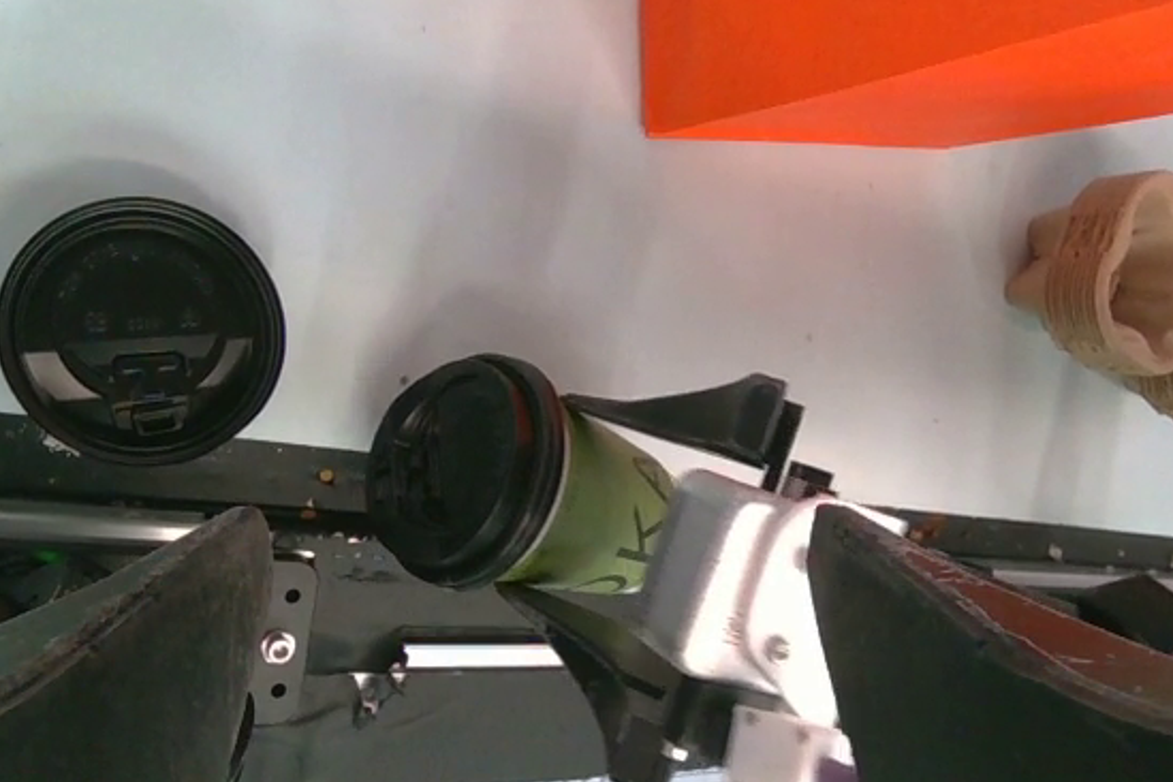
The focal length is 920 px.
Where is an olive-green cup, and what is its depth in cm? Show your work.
Pixel: (513, 494)
Edges: (515, 582), (525, 365)
Span in the image = √((525 − 515)² + (582 − 365)²) = 217 px
Real span ≈ 7.8 cm
Distance from the camera = focal length × real span / span in the image = 920 × 7.8 / 217 = 33.1 cm
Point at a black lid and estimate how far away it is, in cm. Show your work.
Pixel: (137, 308)
Edges: (139, 199), (139, 462)
Span in the image = 462 − 199 = 263 px
Real span ≈ 9.1 cm
Distance from the camera = focal length × real span / span in the image = 920 × 9.1 / 263 = 31.8 cm
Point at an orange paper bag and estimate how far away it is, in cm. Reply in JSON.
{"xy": [924, 24], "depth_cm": 28.6}
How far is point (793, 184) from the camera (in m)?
0.47
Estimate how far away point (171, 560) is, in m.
0.12
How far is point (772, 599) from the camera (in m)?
0.19
